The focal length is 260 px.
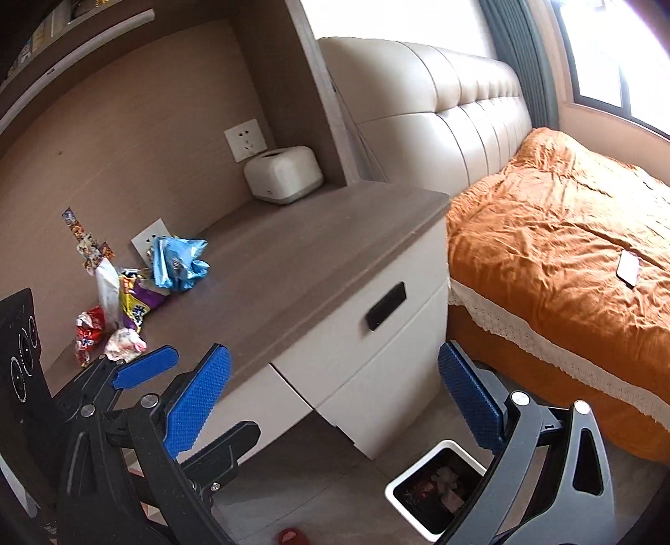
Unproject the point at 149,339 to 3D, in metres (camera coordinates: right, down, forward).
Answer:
(-0.250, 0.087, 0.276)

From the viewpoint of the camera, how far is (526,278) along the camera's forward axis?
49.3 centimetres

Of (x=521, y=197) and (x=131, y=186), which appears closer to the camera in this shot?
(x=131, y=186)

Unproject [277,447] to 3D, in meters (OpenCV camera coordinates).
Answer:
(-0.222, 0.674, 0.830)

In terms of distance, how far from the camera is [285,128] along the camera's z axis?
1.607 ft

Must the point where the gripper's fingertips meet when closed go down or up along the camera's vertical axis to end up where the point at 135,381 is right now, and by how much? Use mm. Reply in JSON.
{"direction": "down", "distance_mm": 37}

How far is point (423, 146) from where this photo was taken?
0.595 meters

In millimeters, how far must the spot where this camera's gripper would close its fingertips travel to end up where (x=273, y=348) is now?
110

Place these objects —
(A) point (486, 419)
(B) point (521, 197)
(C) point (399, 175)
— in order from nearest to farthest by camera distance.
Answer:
(A) point (486, 419)
(C) point (399, 175)
(B) point (521, 197)

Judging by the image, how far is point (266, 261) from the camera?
0.333 metres

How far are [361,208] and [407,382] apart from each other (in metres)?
0.379

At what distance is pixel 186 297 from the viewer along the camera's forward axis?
0.328m

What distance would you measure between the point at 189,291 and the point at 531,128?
2.096 metres

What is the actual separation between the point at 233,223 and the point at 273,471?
0.887m

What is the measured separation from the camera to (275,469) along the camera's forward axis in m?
0.755

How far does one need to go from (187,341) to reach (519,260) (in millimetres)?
703

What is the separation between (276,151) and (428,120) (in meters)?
0.432

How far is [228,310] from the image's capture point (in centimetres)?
27.5

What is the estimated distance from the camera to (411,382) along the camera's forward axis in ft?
1.735

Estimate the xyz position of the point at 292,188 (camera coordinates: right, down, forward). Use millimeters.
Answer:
(-78, -162, 457)

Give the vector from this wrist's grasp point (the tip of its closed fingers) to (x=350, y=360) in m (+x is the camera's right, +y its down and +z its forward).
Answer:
(0.021, 0.079, 0.208)

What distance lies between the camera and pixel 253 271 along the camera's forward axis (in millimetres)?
326

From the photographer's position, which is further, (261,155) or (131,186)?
(261,155)

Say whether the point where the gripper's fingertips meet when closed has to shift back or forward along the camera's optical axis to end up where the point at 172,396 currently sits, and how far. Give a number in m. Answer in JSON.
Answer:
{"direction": "back", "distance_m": 0.062}

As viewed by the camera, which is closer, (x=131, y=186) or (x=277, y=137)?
(x=131, y=186)

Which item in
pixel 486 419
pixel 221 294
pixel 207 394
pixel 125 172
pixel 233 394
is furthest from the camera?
pixel 125 172

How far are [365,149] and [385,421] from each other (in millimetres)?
678
